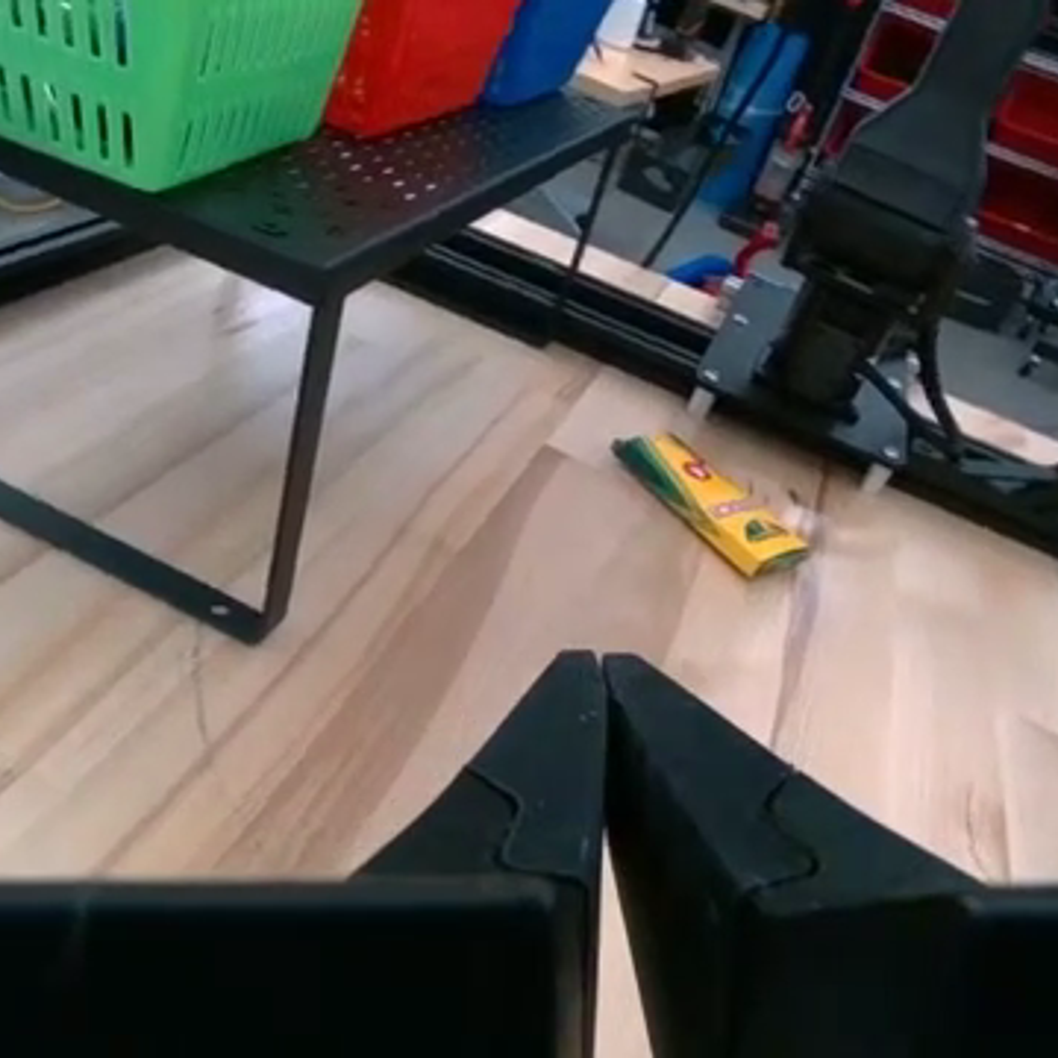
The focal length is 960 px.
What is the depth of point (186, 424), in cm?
40.7
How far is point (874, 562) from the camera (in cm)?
47.2
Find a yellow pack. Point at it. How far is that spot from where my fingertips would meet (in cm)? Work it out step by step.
Where the fingertips would meet: pixel (604, 704), depth ≈ 11.0 cm
Yellow pack: pixel (727, 515), depth ≈ 44.4 cm
Forward = object depth - fingertip depth = 44.4 - 11.0 = 33.4 cm
Right of the fingertips ≈ 8.8 cm
Down from the fingertips ≈ -2.9 cm
Distance = sqrt(forward^2 + right^2 + down^2) = sqrt(33.4^2 + 8.8^2 + (-2.9)^2) = 34.7 cm
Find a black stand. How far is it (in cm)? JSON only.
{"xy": [310, 224], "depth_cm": 25.9}
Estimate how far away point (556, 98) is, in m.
0.461
